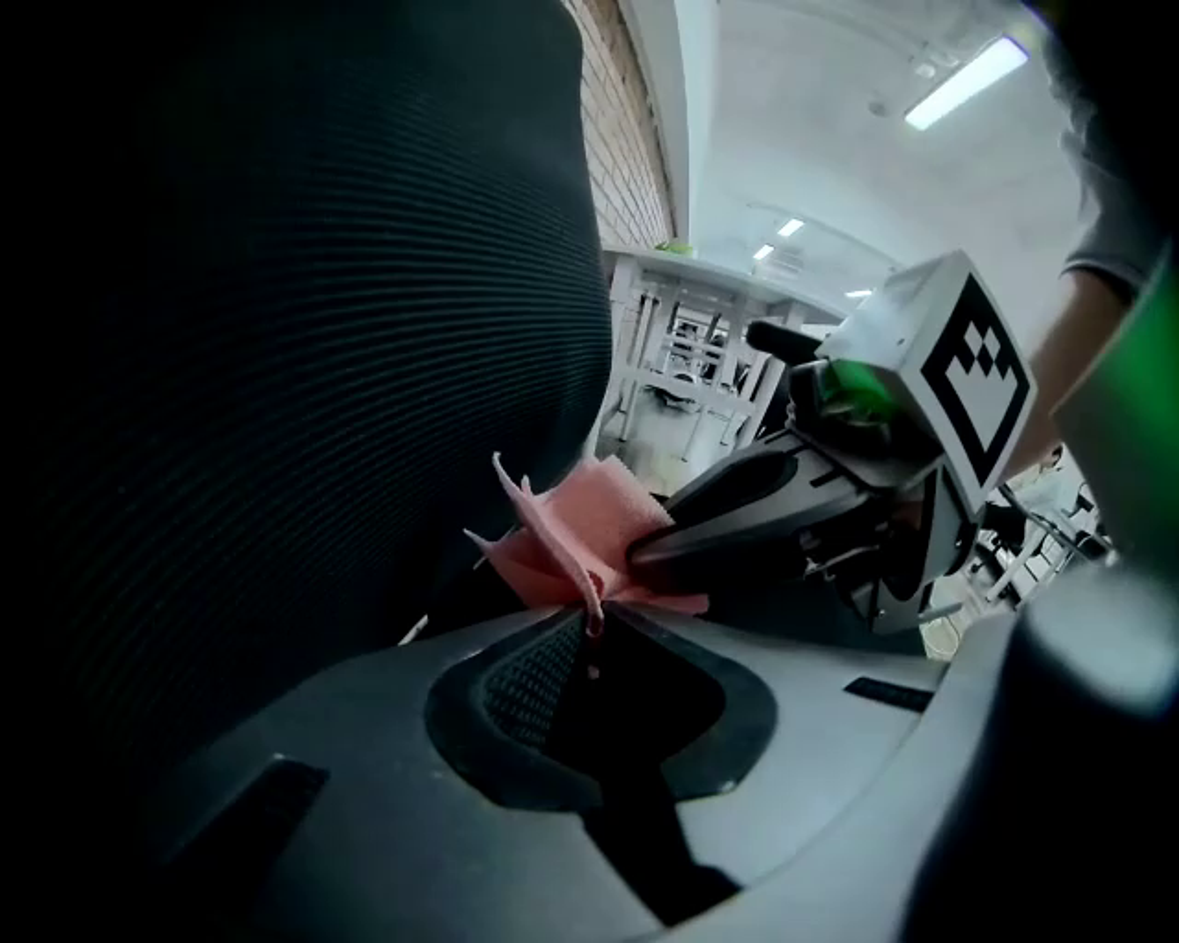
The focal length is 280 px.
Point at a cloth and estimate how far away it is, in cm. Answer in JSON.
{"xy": [566, 555], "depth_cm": 11.2}
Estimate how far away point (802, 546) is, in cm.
8.9
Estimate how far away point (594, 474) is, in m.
0.13
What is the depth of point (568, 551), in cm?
11.2
